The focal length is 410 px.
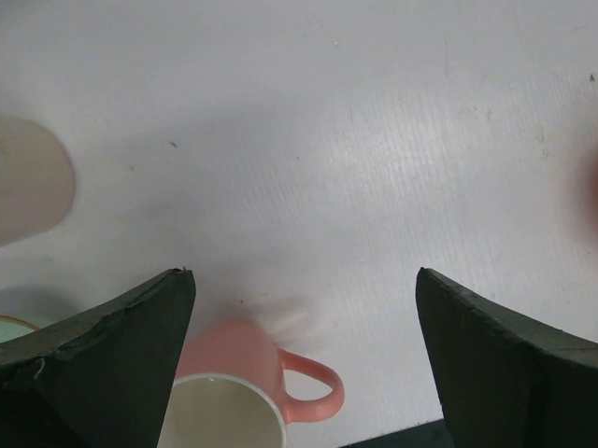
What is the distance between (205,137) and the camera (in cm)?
29.3

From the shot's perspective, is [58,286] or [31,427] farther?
[58,286]

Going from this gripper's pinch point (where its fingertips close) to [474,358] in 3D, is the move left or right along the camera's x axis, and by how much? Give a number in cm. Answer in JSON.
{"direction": "right", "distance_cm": 4.0}

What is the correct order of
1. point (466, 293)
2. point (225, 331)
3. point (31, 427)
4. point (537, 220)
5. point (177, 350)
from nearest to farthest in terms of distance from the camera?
point (31, 427) < point (466, 293) < point (177, 350) < point (225, 331) < point (537, 220)

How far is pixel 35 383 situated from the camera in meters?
0.065

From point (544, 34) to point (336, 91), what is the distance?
152mm

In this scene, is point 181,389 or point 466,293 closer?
point 466,293

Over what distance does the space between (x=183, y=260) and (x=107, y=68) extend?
147 millimetres

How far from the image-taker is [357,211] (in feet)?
0.990

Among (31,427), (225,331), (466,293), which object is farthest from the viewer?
(225,331)

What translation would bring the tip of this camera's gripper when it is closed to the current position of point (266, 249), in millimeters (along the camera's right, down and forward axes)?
(-26, 0, 158)

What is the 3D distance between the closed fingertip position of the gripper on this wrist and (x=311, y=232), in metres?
0.156

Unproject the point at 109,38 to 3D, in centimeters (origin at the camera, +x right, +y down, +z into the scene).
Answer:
(-13.1, -12.9, 28.3)

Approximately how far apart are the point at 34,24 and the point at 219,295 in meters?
0.230

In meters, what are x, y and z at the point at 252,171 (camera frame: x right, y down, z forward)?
(-0.034, -0.038, 0.297)

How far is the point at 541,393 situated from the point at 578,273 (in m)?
0.302

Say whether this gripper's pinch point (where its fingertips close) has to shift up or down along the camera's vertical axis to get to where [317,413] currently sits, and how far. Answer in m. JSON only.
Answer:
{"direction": "down", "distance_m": 0.089}

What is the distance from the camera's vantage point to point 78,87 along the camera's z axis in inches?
11.35

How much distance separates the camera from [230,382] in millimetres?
230

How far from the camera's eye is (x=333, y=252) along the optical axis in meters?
0.307

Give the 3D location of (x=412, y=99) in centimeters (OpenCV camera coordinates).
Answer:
(8.1, -8.9, 28.9)

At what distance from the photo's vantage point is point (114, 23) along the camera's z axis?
281mm

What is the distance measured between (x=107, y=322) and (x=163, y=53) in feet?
0.800

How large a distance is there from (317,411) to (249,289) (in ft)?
0.360

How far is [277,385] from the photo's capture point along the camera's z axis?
23.9 cm

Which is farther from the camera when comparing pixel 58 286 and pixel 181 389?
pixel 58 286

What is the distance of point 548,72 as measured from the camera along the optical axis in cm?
28.6
